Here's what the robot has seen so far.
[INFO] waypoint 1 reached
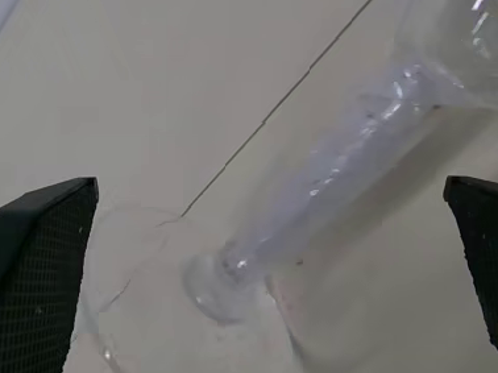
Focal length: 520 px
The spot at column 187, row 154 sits 9.1 inches from the camera.
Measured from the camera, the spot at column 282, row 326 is 6.5 inches away.
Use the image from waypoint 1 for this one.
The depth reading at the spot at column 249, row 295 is 6.9 inches.
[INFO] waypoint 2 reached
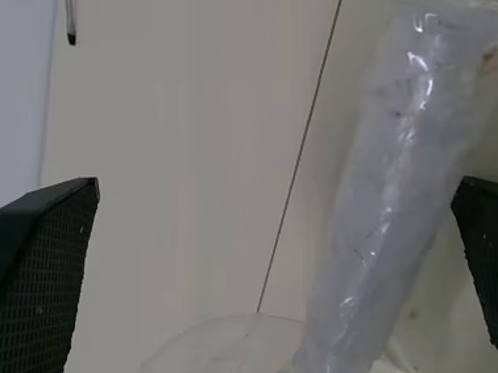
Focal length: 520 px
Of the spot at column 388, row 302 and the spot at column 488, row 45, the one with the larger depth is the spot at column 388, row 302.
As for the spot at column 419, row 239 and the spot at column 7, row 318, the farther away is the spot at column 419, row 239.
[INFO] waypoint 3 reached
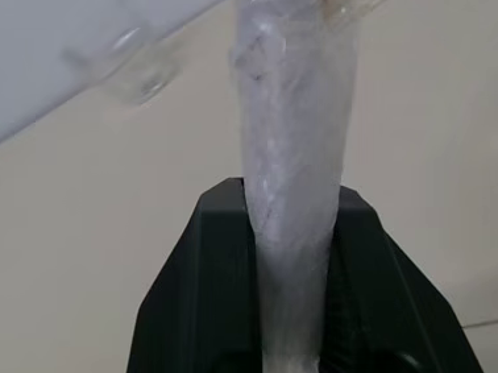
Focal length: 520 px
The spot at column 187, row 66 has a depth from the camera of 19.2 inches.
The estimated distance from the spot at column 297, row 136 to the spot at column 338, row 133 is 0.2 inches.
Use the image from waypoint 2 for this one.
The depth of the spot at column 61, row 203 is 3.2 inches.
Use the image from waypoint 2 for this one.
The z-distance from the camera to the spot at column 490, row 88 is 3.3 inches.
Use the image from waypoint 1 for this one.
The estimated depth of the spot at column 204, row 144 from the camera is 8.9 inches.
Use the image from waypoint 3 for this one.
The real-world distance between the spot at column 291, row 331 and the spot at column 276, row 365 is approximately 0.3 inches.
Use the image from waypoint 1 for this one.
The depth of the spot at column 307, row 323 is 6.3 inches.
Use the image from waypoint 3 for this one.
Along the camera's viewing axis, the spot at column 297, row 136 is 2.5 inches out.
